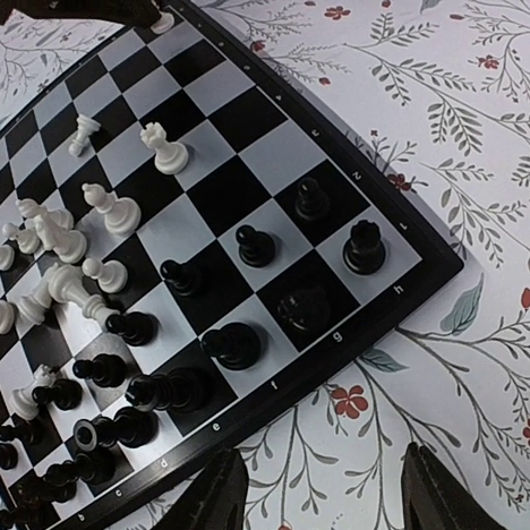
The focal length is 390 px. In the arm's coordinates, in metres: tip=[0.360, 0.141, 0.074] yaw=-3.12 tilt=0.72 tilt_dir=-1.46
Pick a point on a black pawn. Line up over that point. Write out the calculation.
Black pawn: at (255, 244)
Going straight down, the gripper lands at: (334, 431)
Offset right in the image ≈ -0.027 m
Offset up in the image ≈ 0.077 m
Image right, in the arm's axes = (cos(yaw), sin(yaw)) = (cos(-3.12), sin(-3.12)) = (-1.000, -0.022)
Image up, in the arm's axes = (-sin(yaw), cos(yaw)) = (0.022, -1.000)
Move = offset right × image right + offset up × image up = -0.027 × (-1.000, -0.022) + 0.077 × (0.022, -1.000) = (0.029, -0.076) m
Target = tip + move = (0.360, 0.141) + (0.029, -0.076) = (0.389, 0.065) m
Distance to move = √(0.029² + (-0.076)²) = 0.081 m
Lined up to begin with (within 0.02 m)? 0.081 ≥ 0.02, so no
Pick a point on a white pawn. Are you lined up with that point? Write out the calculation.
White pawn: at (112, 274)
Going straight down, the gripper lands at: (334, 431)
Offset right in the image ≈ -0.099 m
Offset up in the image ≈ 0.069 m
Image right, in the arm's axes = (cos(yaw), sin(yaw)) = (cos(-3.12), sin(-3.12)) = (-1.000, -0.022)
Image up, in the arm's axes = (-sin(yaw), cos(yaw)) = (0.022, -1.000)
Move = offset right × image right + offset up × image up = -0.099 × (-1.000, -0.022) + 0.069 × (0.022, -1.000) = (0.101, -0.067) m
Target = tip + move = (0.360, 0.141) + (0.101, -0.067) = (0.461, 0.074) m
Distance to move = √(0.101² + (-0.067)²) = 0.121 m
Lined up (within 0.02 m)? 0.121 ≥ 0.02, so no
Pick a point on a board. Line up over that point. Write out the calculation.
Board: at (255, 136)
Going straight down, the gripper lands at: (334, 431)
Offset right in the image ≈ -0.033 m
Offset up in the image ≈ 0.139 m
Image right, in the arm's axes = (cos(yaw), sin(yaw)) = (cos(-3.12), sin(-3.12)) = (-1.000, -0.022)
Image up, in the arm's axes = (-sin(yaw), cos(yaw)) = (0.022, -1.000)
Move = offset right × image right + offset up × image up = -0.033 × (-1.000, -0.022) + 0.139 × (0.022, -1.000) = (0.036, -0.138) m
Target = tip + move = (0.360, 0.141) + (0.036, -0.138) = (0.396, 0.003) m
Distance to move = √(0.036² + (-0.138)²) = 0.143 m
Lined up to begin with (within 0.02 m)? 0.143 ≥ 0.02, so no
